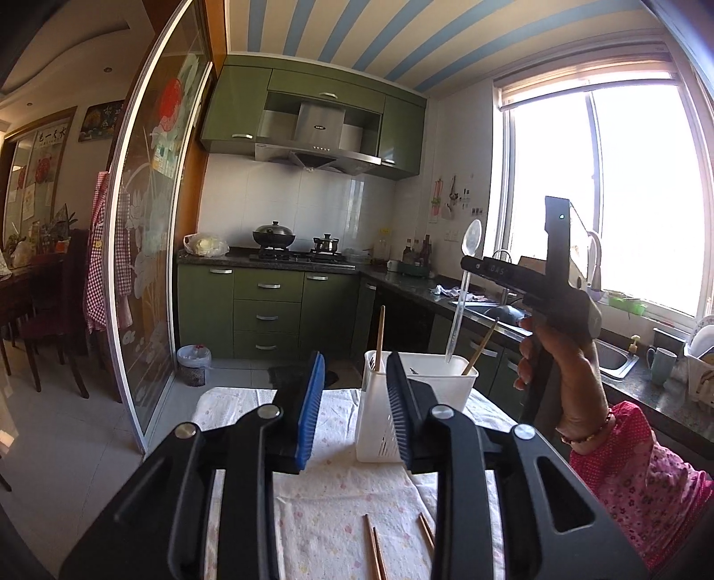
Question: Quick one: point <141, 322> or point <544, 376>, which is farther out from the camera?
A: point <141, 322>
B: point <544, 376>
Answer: A: point <141, 322>

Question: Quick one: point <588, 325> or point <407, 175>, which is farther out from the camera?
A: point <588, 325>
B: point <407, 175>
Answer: B: point <407, 175>

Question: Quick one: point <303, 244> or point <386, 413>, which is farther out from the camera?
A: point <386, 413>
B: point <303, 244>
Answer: B: point <303, 244>

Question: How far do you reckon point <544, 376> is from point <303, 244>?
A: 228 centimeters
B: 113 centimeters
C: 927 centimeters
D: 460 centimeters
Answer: A: 228 centimeters

